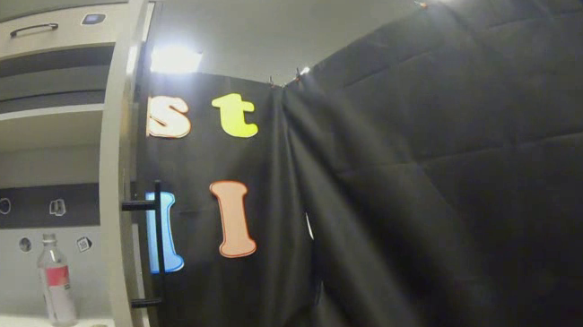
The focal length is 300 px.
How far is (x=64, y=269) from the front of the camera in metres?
0.390

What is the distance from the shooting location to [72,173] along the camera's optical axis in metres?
0.603

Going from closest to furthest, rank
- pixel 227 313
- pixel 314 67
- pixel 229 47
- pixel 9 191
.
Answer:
pixel 9 191, pixel 227 313, pixel 314 67, pixel 229 47

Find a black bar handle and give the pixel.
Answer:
(159,242)

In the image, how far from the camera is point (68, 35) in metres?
0.358

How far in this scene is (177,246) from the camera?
842 mm

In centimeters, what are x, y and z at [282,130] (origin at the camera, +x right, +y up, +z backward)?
(-3.7, 17.9, -134.8)

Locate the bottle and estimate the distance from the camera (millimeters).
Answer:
[58,282], 366 millimeters

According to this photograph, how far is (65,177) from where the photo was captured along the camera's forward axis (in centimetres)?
59.0

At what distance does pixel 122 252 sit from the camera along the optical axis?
0.631ft

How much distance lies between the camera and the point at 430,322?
615 millimetres

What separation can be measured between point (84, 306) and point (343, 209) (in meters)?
0.886

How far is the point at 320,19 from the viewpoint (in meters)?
2.211

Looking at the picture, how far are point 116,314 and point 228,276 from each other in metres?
0.810

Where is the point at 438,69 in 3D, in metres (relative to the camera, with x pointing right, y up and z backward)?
(0.448, 0.343, -0.749)

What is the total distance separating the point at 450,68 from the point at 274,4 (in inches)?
73.46

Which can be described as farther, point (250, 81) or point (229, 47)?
point (229, 47)

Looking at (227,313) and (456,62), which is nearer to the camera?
(456,62)

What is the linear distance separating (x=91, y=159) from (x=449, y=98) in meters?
1.008
